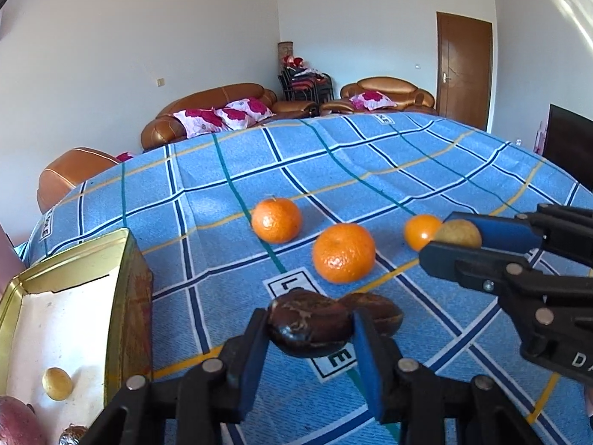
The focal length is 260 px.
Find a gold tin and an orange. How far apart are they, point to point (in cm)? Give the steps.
Gold tin: pixel (85, 263), depth ≈ 18.8 cm
Orange: pixel (344, 249), depth ≈ 18.2 cm
Difference in the image plane ≈ 24.7 cm
Depth difference = 18.8 - 18.2 = 0.6 cm
Distance = sqrt(difference in the image plane^2 + depth difference^2) = sqrt(24.7^2 + 0.6^2) = 24.7 cm
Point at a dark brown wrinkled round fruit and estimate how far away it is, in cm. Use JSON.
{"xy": [308, 324], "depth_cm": 10.3}
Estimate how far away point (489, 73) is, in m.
2.580
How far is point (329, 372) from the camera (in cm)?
14.3
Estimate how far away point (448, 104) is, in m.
3.229
